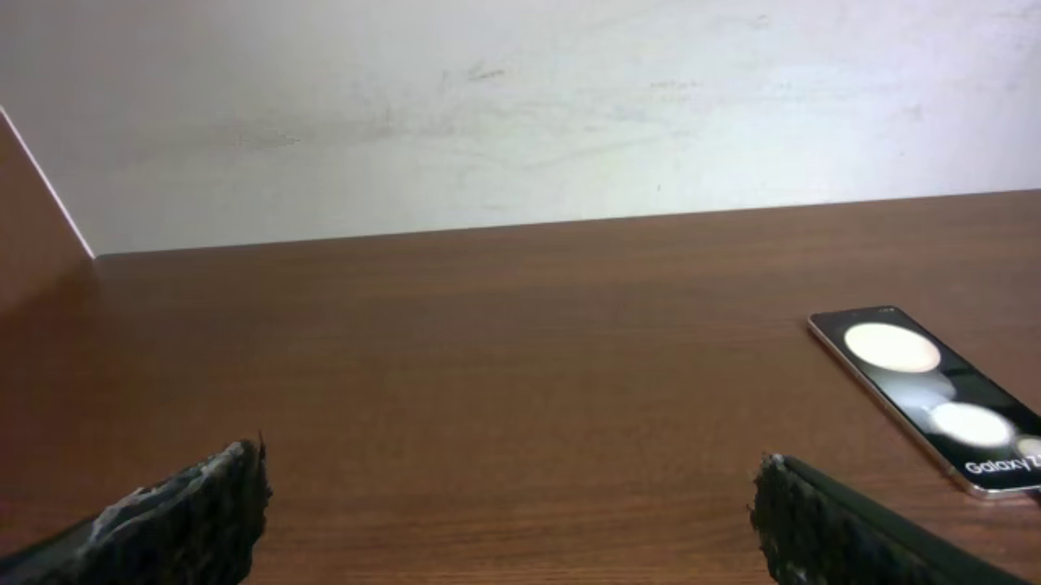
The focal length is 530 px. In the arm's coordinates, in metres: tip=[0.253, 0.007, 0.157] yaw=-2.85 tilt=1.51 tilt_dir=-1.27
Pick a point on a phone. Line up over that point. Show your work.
Phone: at (973, 428)
Spot straight below the gripper: below the image
Gap right in the image ~ 0.245 m
Gap up in the image ~ 0.158 m
Image right, in the arm's axes = (cos(yaw), sin(yaw)) = (cos(-2.85), sin(-2.85)) = (-0.958, -0.287)
Image up, in the arm's axes = (-sin(yaw), cos(yaw)) = (0.287, -0.958)
Move = gap right * image right + gap up * image up = 0.245 * (-0.958, -0.287) + 0.158 * (0.287, -0.958) = (-0.189, -0.222) m
Goal = tip + move = (0.253, 0.007) + (-0.189, -0.222) = (0.064, -0.215) m
Distance to move = sqrt((-0.189)**2 + (-0.222)**2) = 0.292 m
Lined up to begin with (within 0.02 m)? 0.292 >= 0.02, so no
